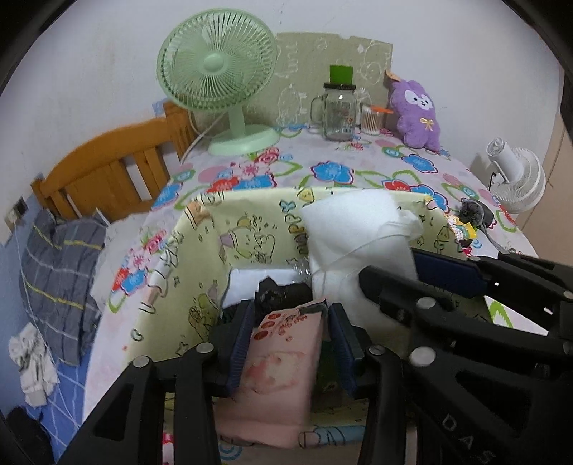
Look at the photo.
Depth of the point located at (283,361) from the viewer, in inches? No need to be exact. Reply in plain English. The point located at (283,361) has a depth from the camera of 3 inches.
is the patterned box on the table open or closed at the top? open
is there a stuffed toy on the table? yes, there is
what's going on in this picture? a black gripper is reaching over a pale patterned box with a few things in it, on a flowery table that also has a green fan, a glass jar and a purple plush toy.
